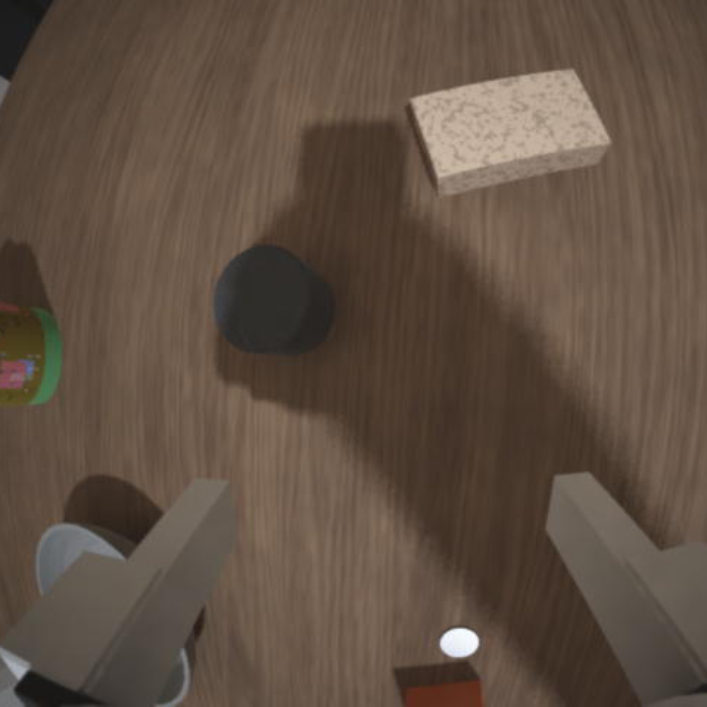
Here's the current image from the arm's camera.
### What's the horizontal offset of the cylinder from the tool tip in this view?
Left: 5 cm.

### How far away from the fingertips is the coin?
12 cm.

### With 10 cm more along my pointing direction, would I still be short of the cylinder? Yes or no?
No.

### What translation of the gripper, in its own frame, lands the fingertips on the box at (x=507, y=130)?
Right: 5 cm, up: 13 cm, forward: 8 cm.

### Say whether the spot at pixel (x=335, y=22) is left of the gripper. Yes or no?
Yes.

